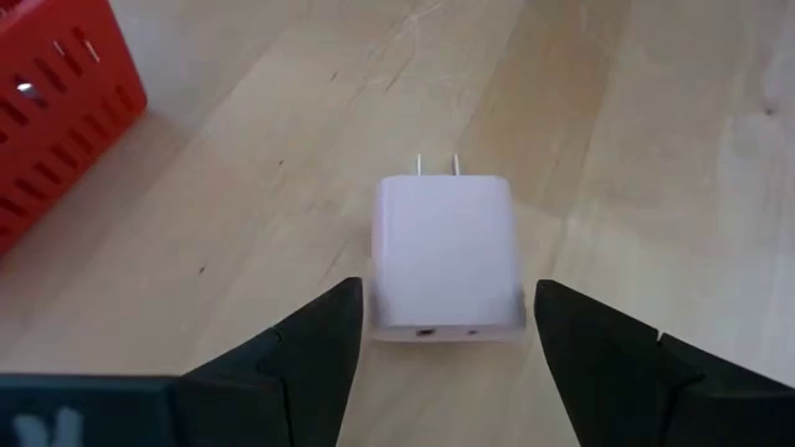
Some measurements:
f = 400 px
1. Moving forward 4.7 centimeters along where it's aimed, does the hand stay short of the red basket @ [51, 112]? Reply YES or NO.
NO
2. Robot, how far are your fingertips from the pink plug?
1.1 centimeters
3. Sighting down the gripper, is the red basket within 5 centimeters of that line? Reply YES or NO.
NO
